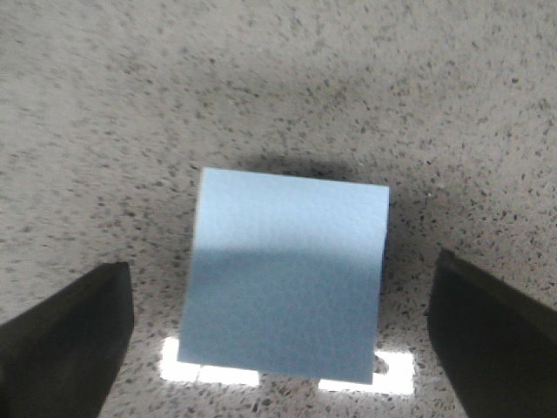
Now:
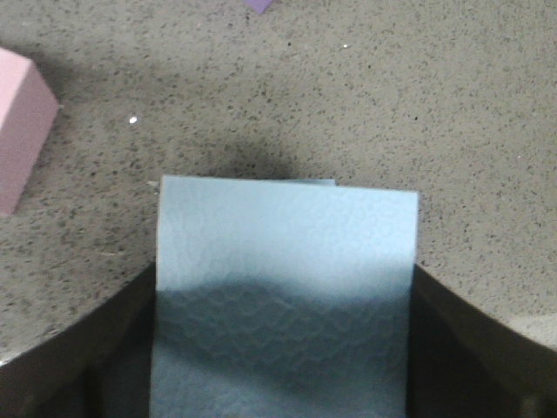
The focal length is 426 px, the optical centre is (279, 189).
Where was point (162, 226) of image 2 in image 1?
moved
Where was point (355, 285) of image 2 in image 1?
moved
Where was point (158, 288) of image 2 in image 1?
on the gripper
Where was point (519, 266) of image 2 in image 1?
out of view
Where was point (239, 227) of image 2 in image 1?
moved
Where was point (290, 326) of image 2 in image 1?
moved
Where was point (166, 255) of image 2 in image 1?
moved
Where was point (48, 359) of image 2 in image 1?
on the gripper
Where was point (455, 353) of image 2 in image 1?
on the gripper
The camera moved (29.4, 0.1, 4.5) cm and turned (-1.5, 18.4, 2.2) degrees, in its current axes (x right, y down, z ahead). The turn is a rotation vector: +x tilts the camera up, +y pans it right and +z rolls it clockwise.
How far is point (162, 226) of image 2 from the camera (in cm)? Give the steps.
In image 1: it moved, so can't triangulate
Estimated depth: about 9.8 cm
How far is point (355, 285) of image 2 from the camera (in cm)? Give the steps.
In image 1: it moved, so can't triangulate
Estimated depth: about 10.0 cm
